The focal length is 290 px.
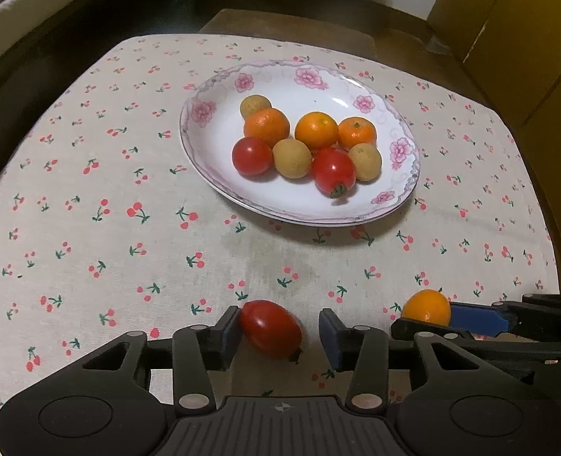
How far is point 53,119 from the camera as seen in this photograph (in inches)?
8.76

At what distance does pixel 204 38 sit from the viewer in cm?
32.1

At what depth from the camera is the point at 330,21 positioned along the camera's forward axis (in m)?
0.830

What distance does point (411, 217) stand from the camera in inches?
8.71

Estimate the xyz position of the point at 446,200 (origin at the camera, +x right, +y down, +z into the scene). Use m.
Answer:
(0.153, -0.027, 0.237)

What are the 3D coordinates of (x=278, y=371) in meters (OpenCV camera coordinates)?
(-0.001, 0.083, 0.155)

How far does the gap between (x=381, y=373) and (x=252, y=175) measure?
0.166 metres

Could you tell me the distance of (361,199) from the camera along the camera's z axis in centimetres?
20.7

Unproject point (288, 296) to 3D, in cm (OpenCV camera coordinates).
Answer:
(0.5, 4.2, 17.8)

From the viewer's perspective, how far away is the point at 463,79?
85.3cm

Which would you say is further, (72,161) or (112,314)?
(72,161)

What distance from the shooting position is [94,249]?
17.1 centimetres

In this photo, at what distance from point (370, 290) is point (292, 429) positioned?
0.489ft

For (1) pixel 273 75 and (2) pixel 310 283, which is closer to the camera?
(2) pixel 310 283

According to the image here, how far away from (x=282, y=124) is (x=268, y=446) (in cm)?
19.9

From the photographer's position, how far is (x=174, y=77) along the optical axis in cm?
27.4

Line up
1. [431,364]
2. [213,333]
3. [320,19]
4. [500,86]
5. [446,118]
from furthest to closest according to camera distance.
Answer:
[320,19] → [500,86] → [446,118] → [213,333] → [431,364]

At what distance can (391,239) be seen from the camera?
0.681 ft

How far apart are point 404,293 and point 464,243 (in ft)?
0.280

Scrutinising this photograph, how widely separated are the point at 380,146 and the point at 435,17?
4.403 ft

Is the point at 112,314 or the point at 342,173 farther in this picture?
the point at 342,173

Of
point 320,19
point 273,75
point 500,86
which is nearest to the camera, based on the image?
point 273,75

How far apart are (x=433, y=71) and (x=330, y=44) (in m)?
0.890
